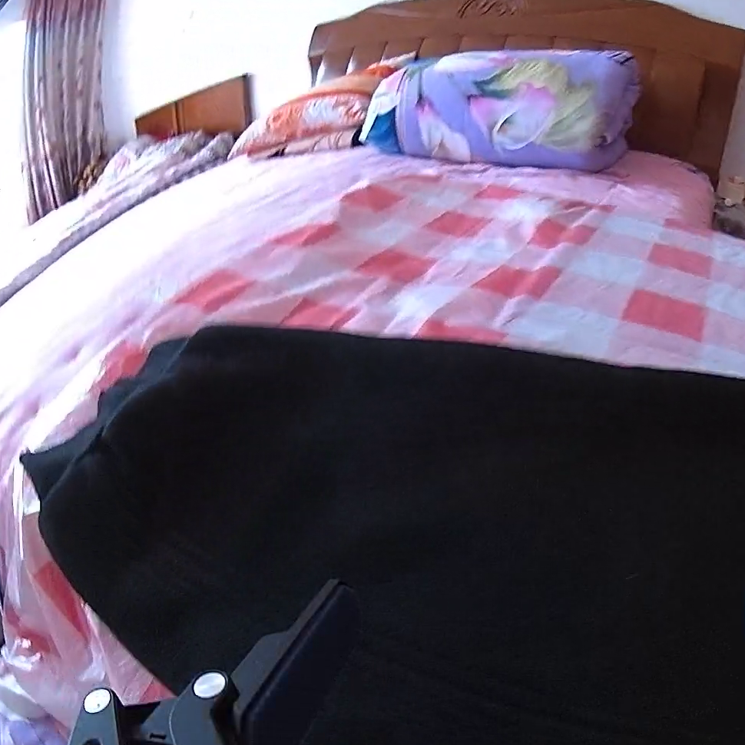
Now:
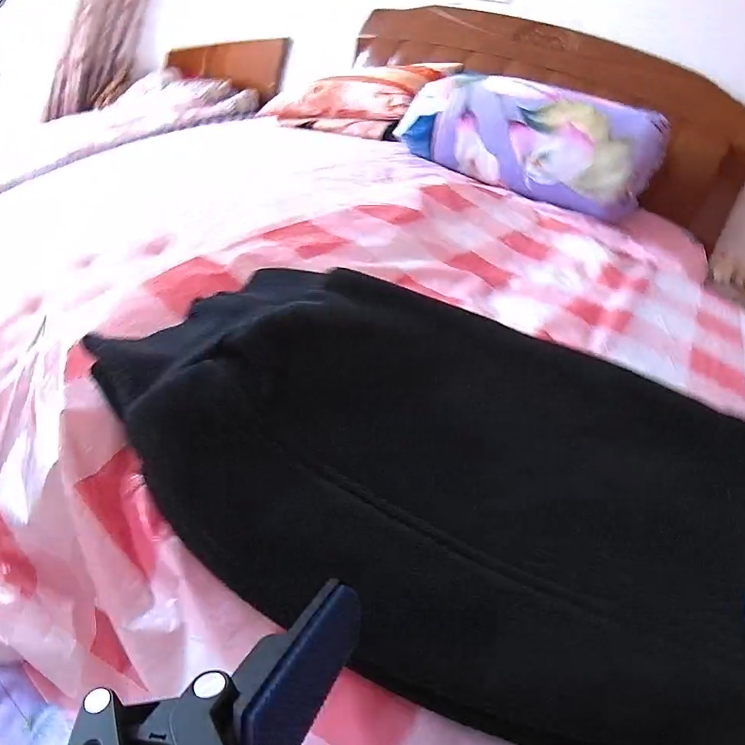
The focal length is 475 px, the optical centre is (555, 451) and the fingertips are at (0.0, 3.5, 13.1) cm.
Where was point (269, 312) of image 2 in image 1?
[133, 396]
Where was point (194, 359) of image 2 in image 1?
[78, 458]
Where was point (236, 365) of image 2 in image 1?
[106, 458]
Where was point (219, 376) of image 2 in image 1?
[94, 475]
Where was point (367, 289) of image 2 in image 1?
[221, 341]
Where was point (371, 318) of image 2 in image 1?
[222, 375]
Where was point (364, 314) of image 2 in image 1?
[217, 373]
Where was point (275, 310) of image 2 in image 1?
[136, 393]
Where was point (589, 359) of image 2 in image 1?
[471, 347]
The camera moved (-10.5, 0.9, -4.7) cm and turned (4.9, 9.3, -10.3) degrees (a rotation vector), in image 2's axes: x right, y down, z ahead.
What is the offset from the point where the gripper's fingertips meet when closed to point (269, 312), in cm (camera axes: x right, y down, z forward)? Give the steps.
In image 1: (133, 396)
Lens distortion: too large to triangulate
Depth by eye ~ 19.0 cm
Right of the camera ~ -13.7 cm
Down from the camera ~ -6.7 cm
Offset = (right, down, depth) - fingertips = (-13.7, -6.7, 19.0) - (0.0, 3.5, 13.1) = (-13.7, -10.2, 5.9) cm
Between the fingers? no
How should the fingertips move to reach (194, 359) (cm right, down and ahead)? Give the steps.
In image 1: (78, 458)
Lens distortion: too large to triangulate
Depth by eye ~ 15.9 cm
Right of the camera ~ -15.7 cm
Down from the camera ~ -4.0 cm
Offset = (right, down, depth) - fingertips = (-15.7, -4.0, 15.9) - (0.0, 3.5, 13.1) = (-15.7, -7.5, 2.8) cm
Between the fingers? no
